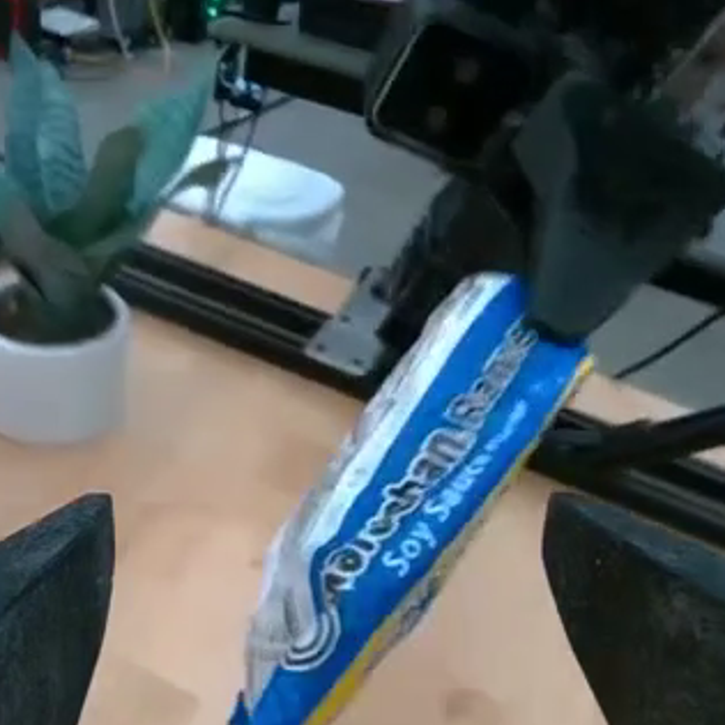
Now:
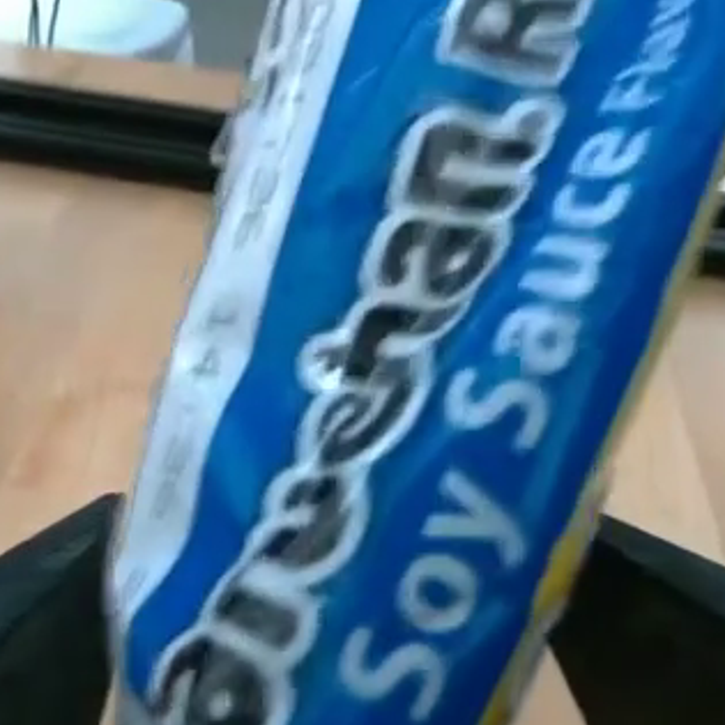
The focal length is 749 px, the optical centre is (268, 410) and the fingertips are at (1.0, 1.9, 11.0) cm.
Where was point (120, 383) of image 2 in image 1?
[194, 502]
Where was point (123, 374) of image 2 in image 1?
[197, 496]
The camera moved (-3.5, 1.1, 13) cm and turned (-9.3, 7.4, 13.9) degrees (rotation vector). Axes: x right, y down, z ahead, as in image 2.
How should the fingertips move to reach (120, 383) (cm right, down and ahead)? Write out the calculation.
Same point in image 1: (194, 502)
Lens distortion: small
Corrected for the turn = (194, 502) rotated by (9.3, -7.4, -13.9) degrees = (106, 409)
Shift in y = 409 - 383 = 26 px
Pixels from centre = 409 - 410 = -1 px
Depth = (focal length * move down - pixels from centre * move ahead) / shift = (749 * 1.1 - (-1) * 13) / 26 = (823.9 - (-13)) / 26 = 836.9 / 26 = 32.2 cm
Right of the camera = (x - centre x) * depth / focal length = (120 - 268) * 32.2 / 749 = -6.4 cm
Down from the camera = (y - centre y) * depth / focal length = (383 - 410) * 32.2 / 749 = -1.2 cm
Offset = (right, down, depth) - fingertips = (-6.4, -1.2, 32.2) - (1.0, 1.9, 11.0) = (-7.4, -3.1, 21.2) cm
Is that point where the fingertips would close? no
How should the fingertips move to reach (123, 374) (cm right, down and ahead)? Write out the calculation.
Same point in image 1: (197, 496)
Lens distortion: small
Corrected for the turn = (197, 496) rotated by (9.3, -7.4, -13.9) degrees = (108, 402)
Shift in y = 402 - 374 = 28 px
Pixels from centre = 402 - 410 = -8 px
Depth = (focal length * move down - pixels from centre * move ahead) / shift = (749 * 1.1 - (-8) * 13) / 28 = (823.9 - (-104)) / 28 = 927.9 / 28 = 33.1 cm
Right of the camera = (x - centre x) * depth / focal length = (123 - 268) * 33.1 / 749 = -6.4 cm
Down from the camera = (y - centre y) * depth / focal length = (374 - 410) * 33.1 / 749 = -1.6 cm
Offset = (right, down, depth) - fingertips = (-6.4, -1.6, 33.1) - (1.0, 1.9, 11.0) = (-7.4, -3.5, 22.1) cm
Is that point where the fingertips would close? no
